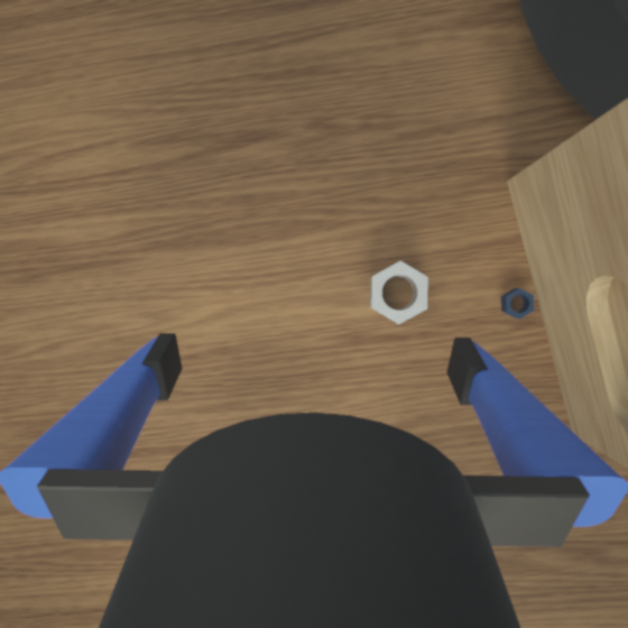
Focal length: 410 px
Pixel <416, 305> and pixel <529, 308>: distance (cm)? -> 5.5 centimetres
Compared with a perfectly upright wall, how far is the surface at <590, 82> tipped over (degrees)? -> 79°
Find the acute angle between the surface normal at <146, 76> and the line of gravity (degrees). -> 0°
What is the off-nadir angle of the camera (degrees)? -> 5°
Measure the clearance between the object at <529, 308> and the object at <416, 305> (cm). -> 3.8 centimetres
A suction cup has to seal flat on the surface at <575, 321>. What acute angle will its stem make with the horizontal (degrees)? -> 0°
